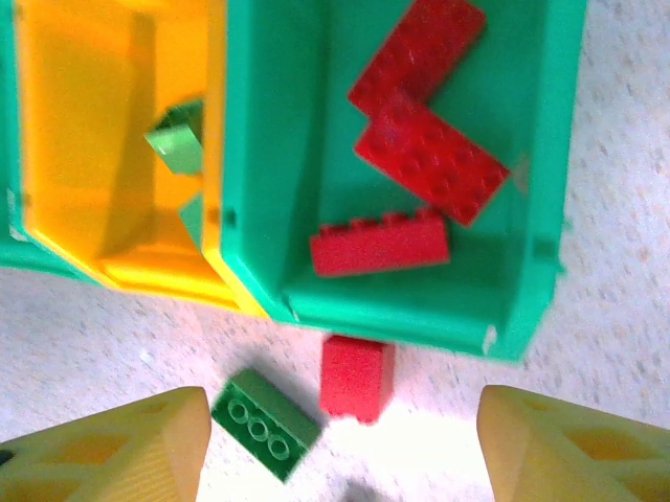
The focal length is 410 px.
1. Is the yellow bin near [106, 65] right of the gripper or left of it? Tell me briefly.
To grasp the yellow bin near [106, 65], the jaws have to slide left.
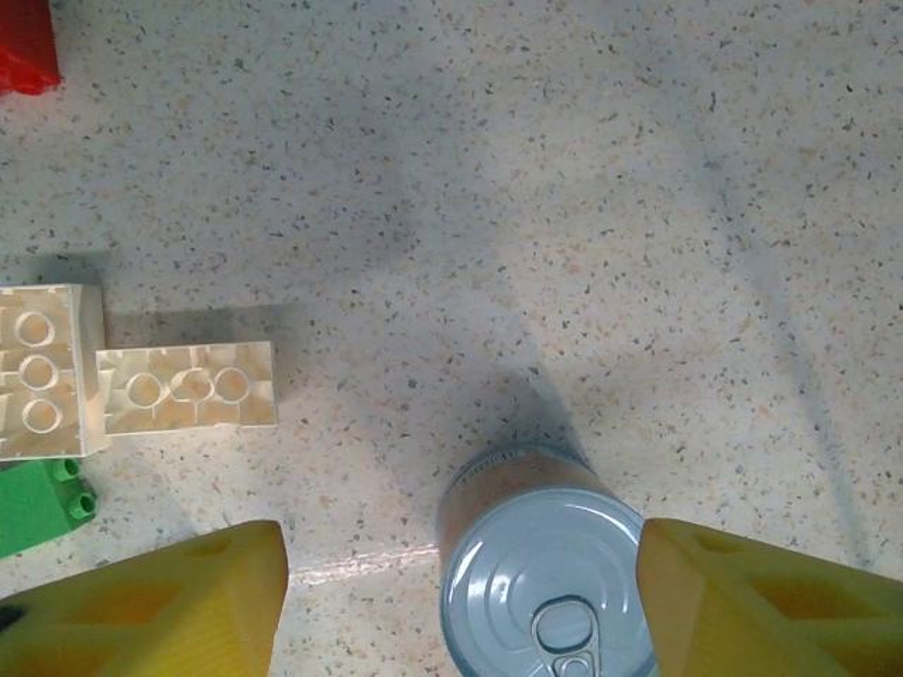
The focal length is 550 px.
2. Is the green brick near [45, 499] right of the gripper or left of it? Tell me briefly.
To grasp the green brick near [45, 499], the jaws have to slide left.
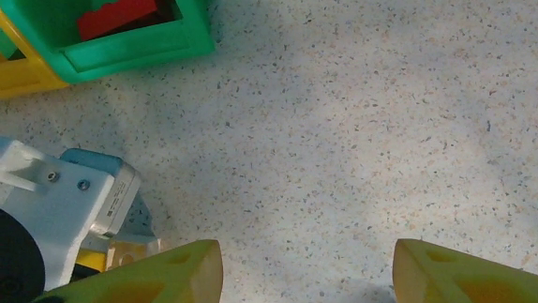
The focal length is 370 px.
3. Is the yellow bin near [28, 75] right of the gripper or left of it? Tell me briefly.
To grasp the yellow bin near [28, 75], the jaws have to slide left.
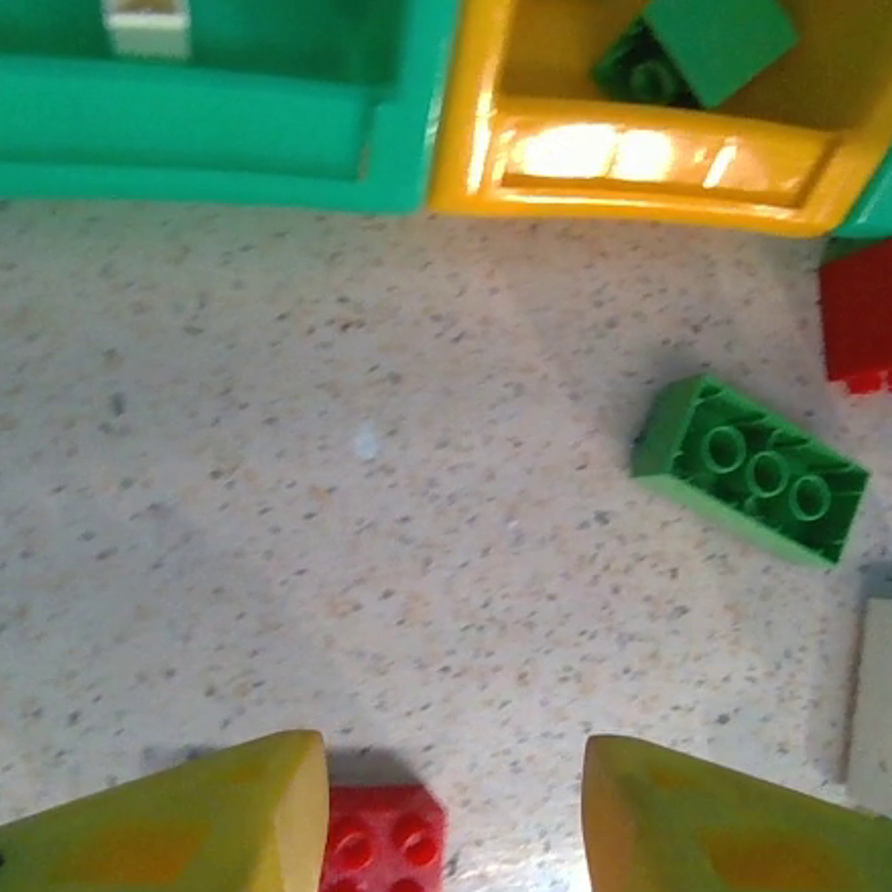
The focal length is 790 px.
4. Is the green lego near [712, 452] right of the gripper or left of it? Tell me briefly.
To grasp the green lego near [712, 452], the jaws have to slide right.
